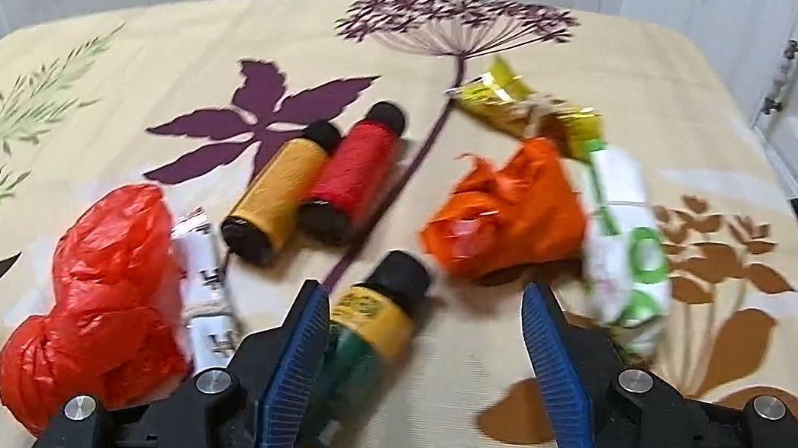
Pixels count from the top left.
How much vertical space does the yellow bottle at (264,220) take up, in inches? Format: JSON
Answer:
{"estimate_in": 0.9}
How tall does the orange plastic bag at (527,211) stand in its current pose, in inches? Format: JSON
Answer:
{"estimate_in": 1.4}
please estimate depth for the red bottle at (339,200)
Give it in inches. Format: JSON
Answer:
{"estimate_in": 6.5}
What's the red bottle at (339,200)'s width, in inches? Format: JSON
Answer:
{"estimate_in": 0.9}
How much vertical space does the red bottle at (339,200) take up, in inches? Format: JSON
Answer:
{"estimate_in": 0.8}
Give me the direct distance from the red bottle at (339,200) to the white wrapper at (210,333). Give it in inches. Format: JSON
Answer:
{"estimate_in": 2.5}
